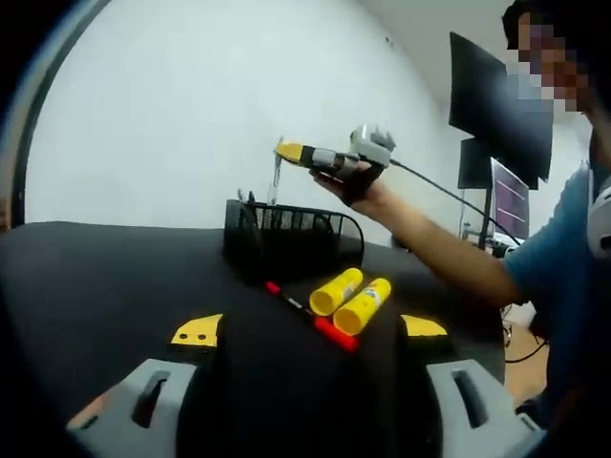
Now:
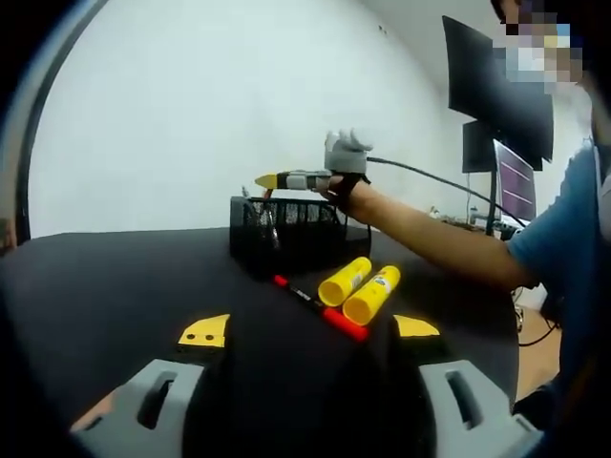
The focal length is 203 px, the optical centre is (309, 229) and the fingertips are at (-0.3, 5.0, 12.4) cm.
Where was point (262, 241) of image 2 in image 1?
[255, 246]
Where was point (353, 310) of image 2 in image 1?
[343, 320]
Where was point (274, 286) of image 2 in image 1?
[266, 292]
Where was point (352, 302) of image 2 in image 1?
[343, 313]
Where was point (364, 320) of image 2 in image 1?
[354, 330]
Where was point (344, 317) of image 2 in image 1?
[334, 327]
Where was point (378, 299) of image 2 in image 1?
[368, 310]
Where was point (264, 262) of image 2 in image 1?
[257, 268]
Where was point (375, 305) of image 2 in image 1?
[365, 317]
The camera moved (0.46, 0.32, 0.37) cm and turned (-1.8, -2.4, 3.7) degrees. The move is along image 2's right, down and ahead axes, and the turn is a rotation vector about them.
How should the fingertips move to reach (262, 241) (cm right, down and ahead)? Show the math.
In image 1: (255, 246)
Lens distortion: small
With the camera's turn undone = (255, 246) rotated by (1.8, 2.4, -3.7) degrees = (265, 243)
Disparity in x = 265 - 262 = 3 px, too small to triangulate
Estimated depth ≈ 25.7 cm
Right of the camera ≈ -6.2 cm
Down from the camera ≈ 1.6 cm
Offset = (right, down, depth) - fingertips = (-6.2, 1.6, 25.7) - (-0.3, 5.0, 12.4) = (-5.9, -3.4, 13.3) cm
Would the fingertips close on that exact spot? no
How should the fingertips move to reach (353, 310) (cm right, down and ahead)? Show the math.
In image 1: (343, 320)
Lens distortion: small
With the camera's turn undone = (343, 320) rotated by (1.8, 2.4, -3.7) degrees = (357, 311)
Disparity in x = 357 - 353 = 4 px, too small to triangulate
Estimated depth ≈ 16.7 cm
Right of the camera ≈ 3.9 cm
Down from the camera ≈ 7.2 cm
Offset = (right, down, depth) - fingertips = (3.9, 7.2, 16.7) - (-0.3, 5.0, 12.4) = (4.2, 2.2, 4.3) cm
Would the fingertips close on that exact spot? no
